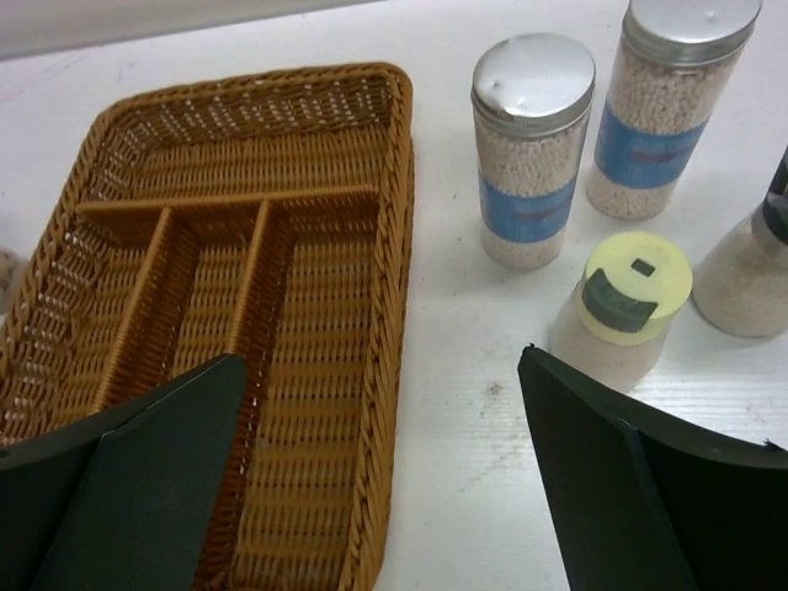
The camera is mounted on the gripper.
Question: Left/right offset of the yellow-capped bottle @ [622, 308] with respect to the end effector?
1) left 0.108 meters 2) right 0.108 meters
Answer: 2

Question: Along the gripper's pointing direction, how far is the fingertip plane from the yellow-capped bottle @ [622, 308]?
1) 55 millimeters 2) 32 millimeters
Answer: 1

